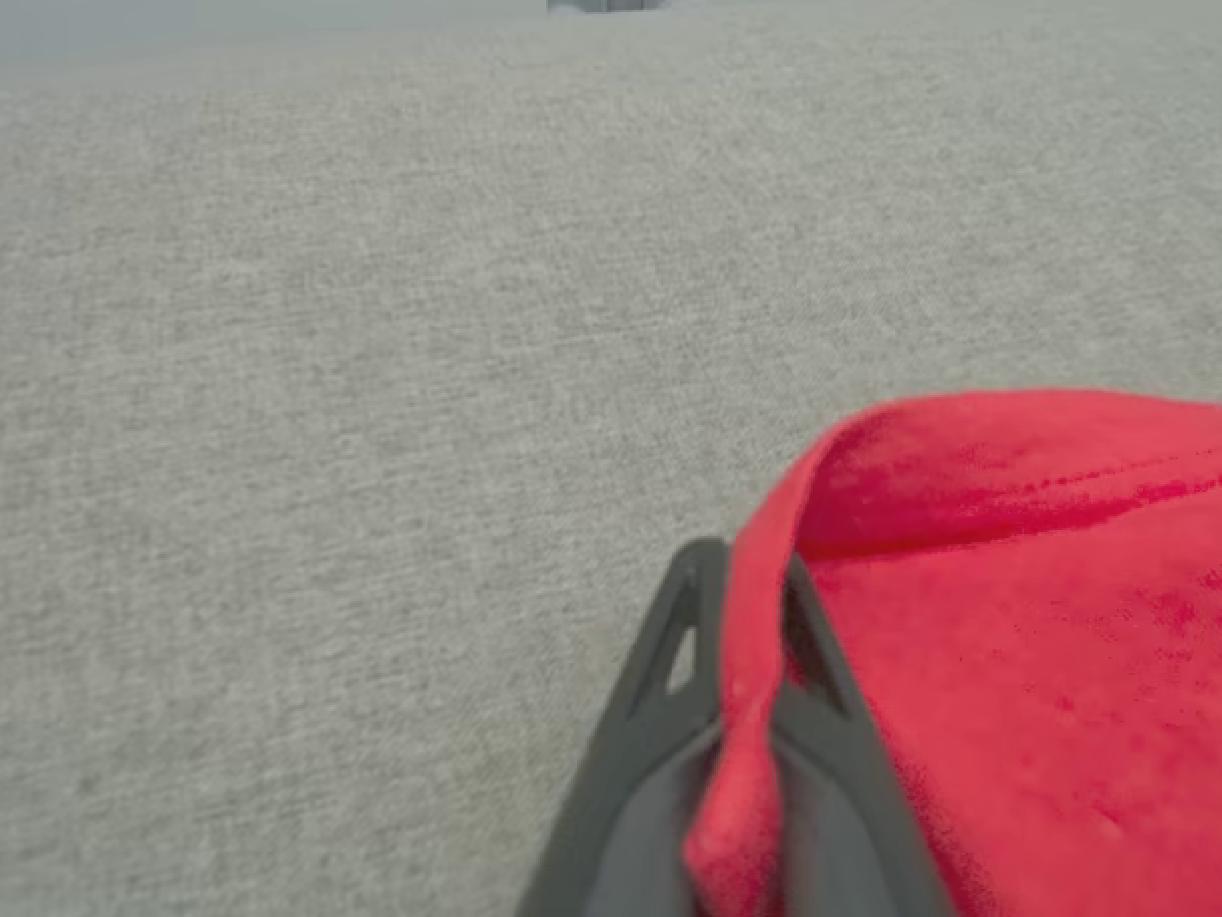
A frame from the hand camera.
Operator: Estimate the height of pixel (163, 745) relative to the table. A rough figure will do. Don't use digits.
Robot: zero centimetres
